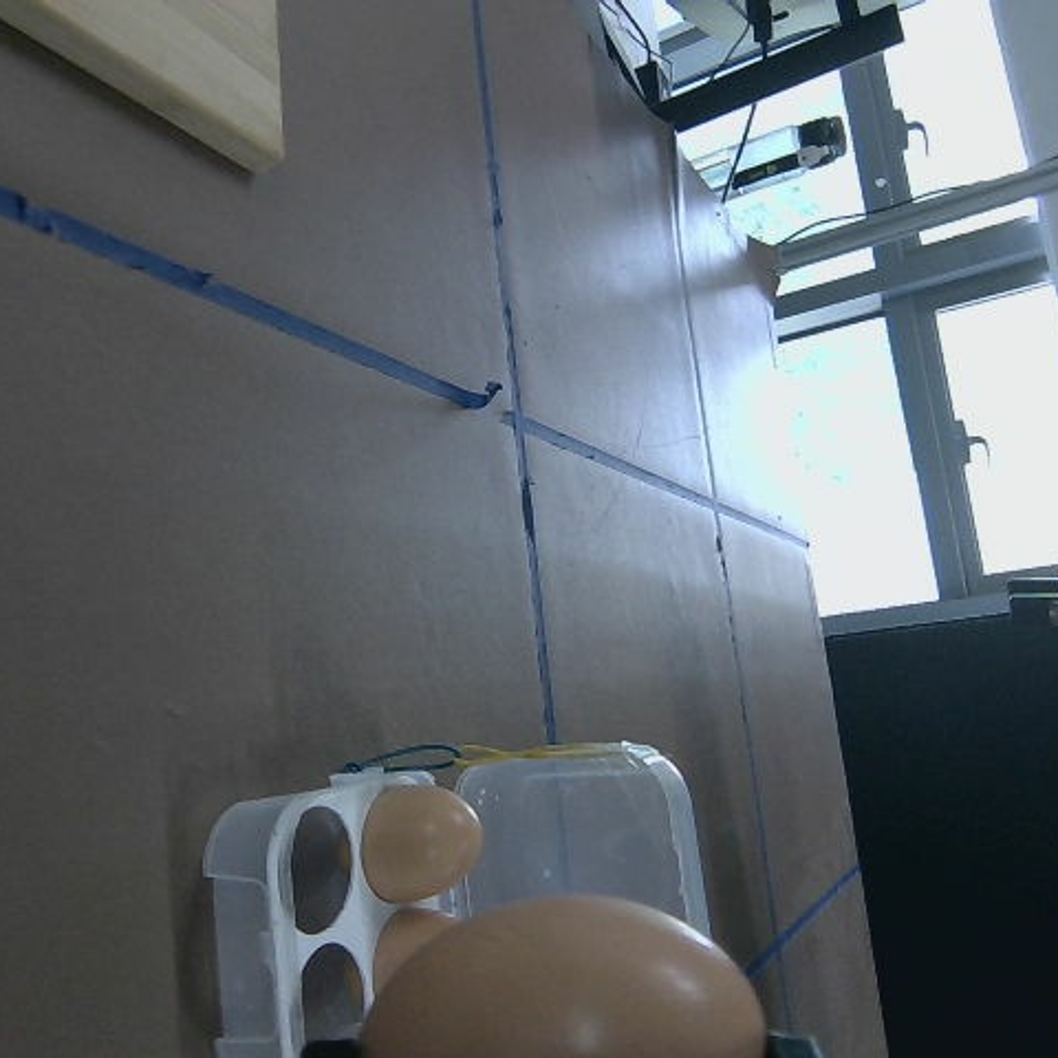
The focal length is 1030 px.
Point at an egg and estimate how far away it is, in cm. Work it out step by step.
Location: (424, 838)
Edges: (362, 844), (481, 844)
Apparent size = 481 − 362 = 119 px
Actual size ≈ 4.5 cm
Depth = focal length × actual size ÷ apparent size = 1030 × 4.5 ÷ 119 = 38.9 cm
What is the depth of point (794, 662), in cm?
114.6
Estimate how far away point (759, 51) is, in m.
1.116
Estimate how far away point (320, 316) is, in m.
0.470
